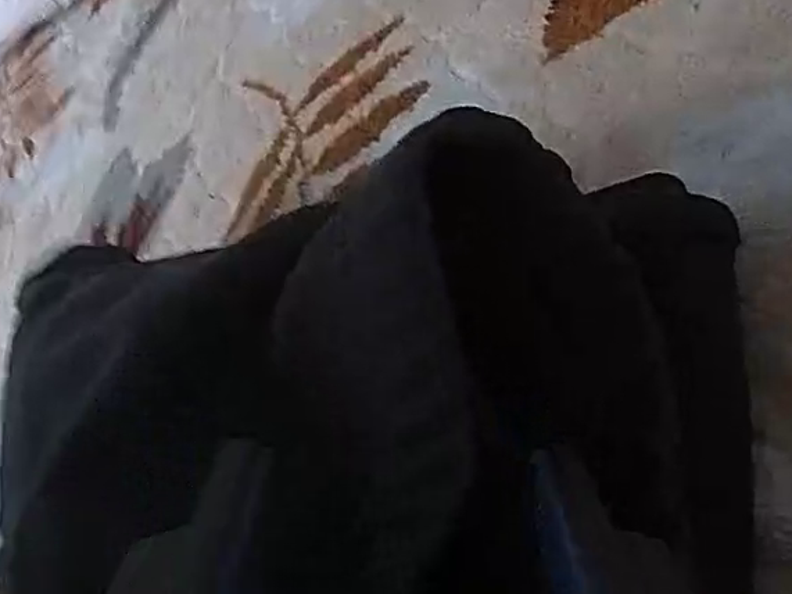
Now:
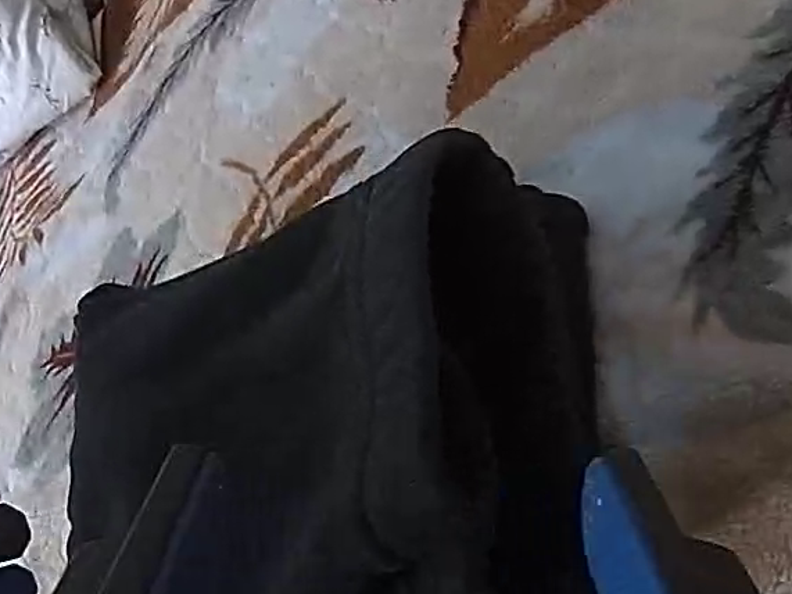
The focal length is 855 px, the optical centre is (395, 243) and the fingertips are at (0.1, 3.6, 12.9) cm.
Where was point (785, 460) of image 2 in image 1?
out of view
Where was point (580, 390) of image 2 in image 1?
[706, 477]
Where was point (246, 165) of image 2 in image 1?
[272, 89]
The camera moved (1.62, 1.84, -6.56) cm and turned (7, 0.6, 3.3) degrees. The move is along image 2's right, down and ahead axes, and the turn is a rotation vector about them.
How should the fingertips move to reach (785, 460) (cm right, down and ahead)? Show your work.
In image 1: out of view, so can't triangulate
Depth ≈ 15.1 cm
Right of the camera ≈ 7.6 cm
Down from the camera ≈ 4.2 cm
Offset = (right, down, depth) − fingertips = (7.6, 4.2, 15.1) − (0.1, 3.6, 12.9) = (7.5, 0.6, 2.2) cm
Would the fingertips close on that exact spot? no
